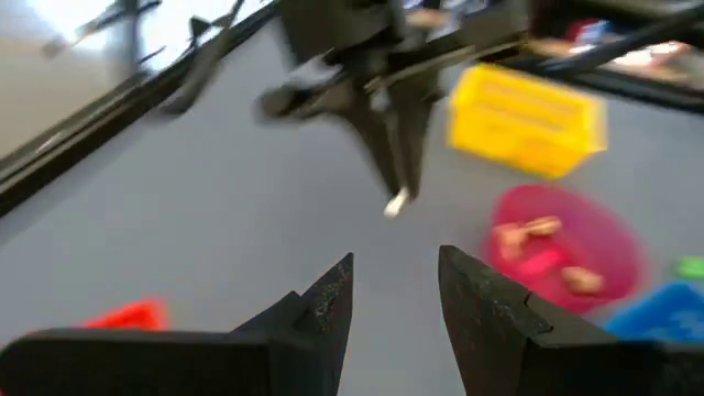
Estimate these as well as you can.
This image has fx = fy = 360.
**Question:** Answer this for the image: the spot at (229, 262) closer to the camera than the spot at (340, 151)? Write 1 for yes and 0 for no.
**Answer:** 1

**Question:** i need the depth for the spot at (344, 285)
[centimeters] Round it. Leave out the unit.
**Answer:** 8

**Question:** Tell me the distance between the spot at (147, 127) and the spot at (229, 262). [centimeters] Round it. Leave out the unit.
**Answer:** 21

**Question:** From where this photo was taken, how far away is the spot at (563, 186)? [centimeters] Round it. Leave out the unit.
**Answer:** 40

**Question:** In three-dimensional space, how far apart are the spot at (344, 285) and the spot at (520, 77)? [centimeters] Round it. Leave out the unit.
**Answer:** 46

